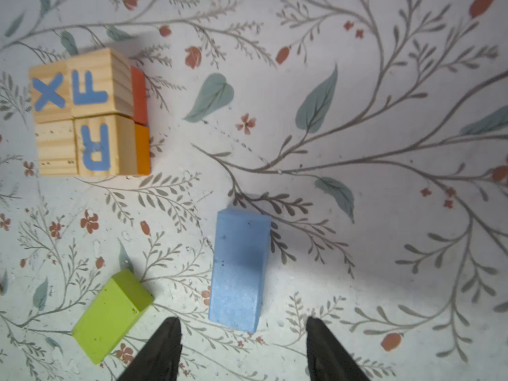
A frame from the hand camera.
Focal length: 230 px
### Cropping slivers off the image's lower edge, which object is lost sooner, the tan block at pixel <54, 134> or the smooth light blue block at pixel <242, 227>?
The smooth light blue block.

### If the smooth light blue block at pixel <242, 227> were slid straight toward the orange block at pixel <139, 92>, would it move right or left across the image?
Left.

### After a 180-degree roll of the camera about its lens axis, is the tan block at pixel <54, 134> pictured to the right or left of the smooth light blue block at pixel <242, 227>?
Right.

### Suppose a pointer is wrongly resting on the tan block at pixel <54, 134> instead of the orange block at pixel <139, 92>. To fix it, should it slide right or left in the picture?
Right.

